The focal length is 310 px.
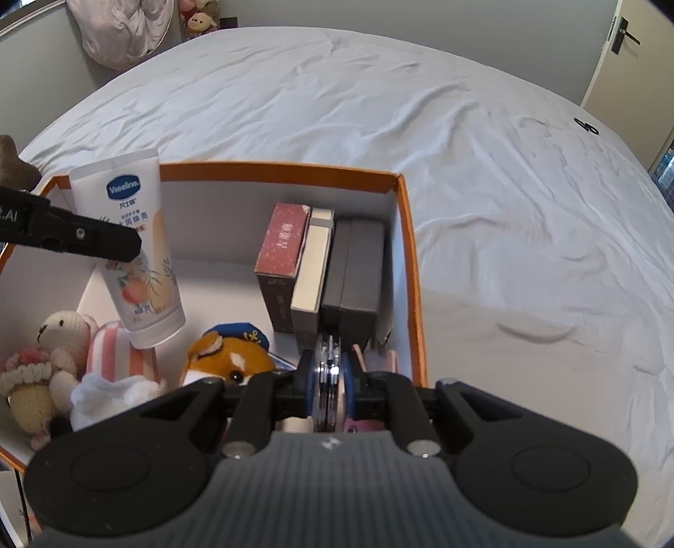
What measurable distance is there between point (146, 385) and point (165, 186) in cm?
14.3

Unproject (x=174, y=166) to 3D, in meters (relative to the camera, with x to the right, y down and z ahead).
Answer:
(-0.115, -0.082, 0.188)

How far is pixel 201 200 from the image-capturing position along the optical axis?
0.704 ft

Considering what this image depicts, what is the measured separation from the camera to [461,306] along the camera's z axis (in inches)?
10.97

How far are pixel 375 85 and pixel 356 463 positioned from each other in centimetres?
66.5

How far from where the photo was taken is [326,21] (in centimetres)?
149.3

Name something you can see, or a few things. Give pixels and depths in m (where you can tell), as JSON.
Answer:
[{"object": "thin round silver-rimmed disc", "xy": [331, 371]}, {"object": "blue cap", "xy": [242, 331], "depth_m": 0.200}, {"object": "dark grey case", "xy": [356, 269], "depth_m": 0.196}, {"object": "red box", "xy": [282, 249], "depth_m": 0.187}, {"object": "tube", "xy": [139, 261], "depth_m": 0.148}, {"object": "crochet bunny", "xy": [55, 337]}]

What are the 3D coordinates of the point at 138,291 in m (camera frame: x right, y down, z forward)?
(-0.113, 0.004, 0.153)

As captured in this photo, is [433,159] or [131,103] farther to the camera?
[131,103]

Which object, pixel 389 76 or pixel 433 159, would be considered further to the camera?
pixel 389 76

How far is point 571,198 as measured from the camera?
40.8 cm

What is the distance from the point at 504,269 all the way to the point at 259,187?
262 mm

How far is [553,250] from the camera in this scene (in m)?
0.333

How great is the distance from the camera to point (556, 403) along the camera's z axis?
8.93 inches

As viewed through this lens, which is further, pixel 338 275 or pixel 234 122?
pixel 234 122

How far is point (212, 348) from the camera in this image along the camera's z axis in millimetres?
172

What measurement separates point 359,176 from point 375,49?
834 mm

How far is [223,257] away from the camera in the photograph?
276mm
